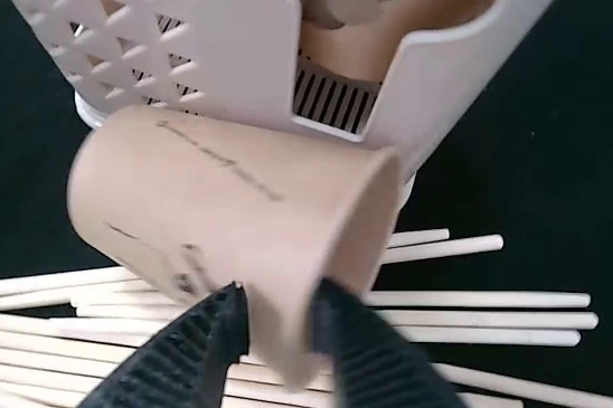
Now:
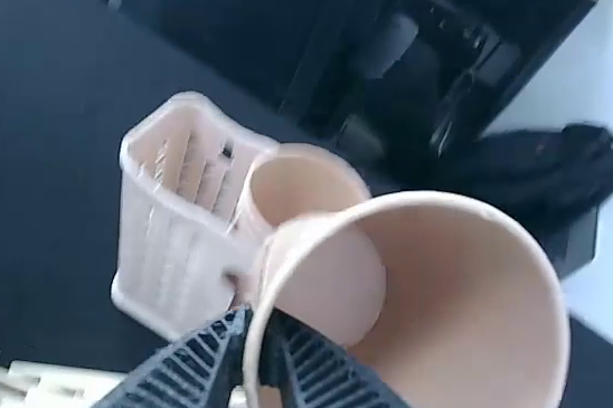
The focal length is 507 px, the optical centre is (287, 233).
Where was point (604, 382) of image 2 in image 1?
out of view
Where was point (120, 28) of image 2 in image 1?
out of view
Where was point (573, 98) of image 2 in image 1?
out of view
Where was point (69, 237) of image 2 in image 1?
[16, 71]
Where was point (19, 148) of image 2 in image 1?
out of view
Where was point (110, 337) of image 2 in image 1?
hidden
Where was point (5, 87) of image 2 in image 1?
out of view
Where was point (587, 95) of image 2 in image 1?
out of view
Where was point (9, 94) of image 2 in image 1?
out of view
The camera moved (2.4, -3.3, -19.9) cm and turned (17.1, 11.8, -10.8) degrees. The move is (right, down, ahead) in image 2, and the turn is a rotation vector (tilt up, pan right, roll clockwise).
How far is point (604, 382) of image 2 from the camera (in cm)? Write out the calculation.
Match in image 1: out of view, so can't triangulate
Depth by eye ≈ 48.8 cm
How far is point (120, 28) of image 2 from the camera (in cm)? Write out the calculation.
Match in image 1: out of view, so can't triangulate
Depth by eye ≈ 55.0 cm
